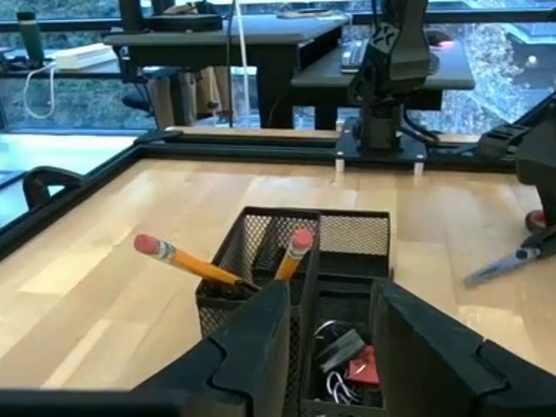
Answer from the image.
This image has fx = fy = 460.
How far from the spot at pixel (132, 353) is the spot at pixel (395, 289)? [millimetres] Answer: 289
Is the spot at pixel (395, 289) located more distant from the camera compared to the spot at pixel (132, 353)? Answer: no
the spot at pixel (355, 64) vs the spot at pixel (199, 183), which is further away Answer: spot at pixel (355, 64)
